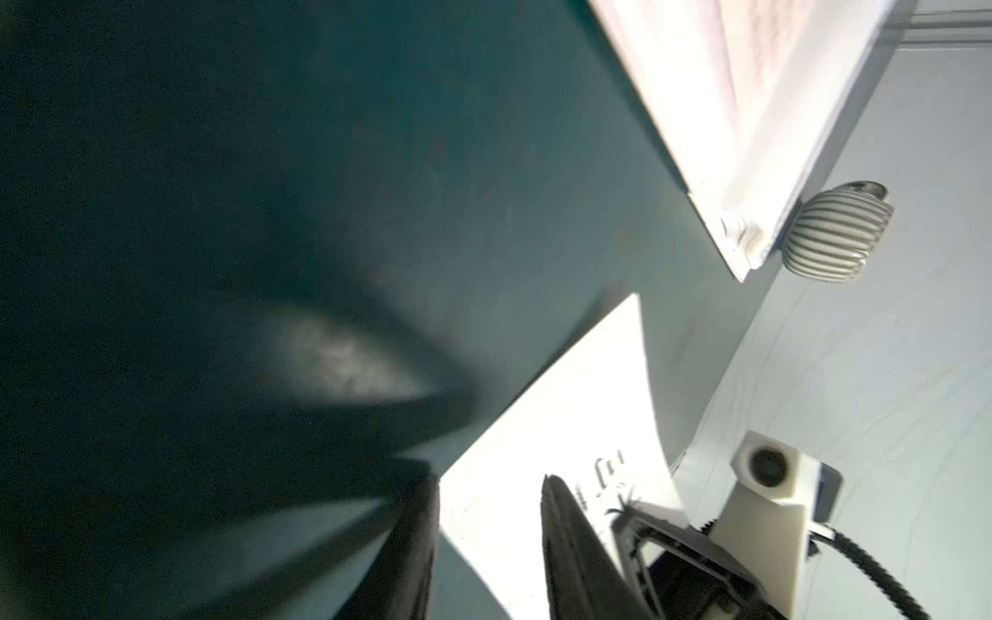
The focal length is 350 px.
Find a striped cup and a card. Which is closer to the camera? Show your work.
Striped cup: at (827, 236), depth: about 41.2 cm
Card: at (563, 419), depth: about 13.9 cm
Depths: 13.9 < 41.2
Answer: card
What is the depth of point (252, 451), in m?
0.059
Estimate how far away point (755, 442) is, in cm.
22.0
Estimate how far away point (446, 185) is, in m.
0.064
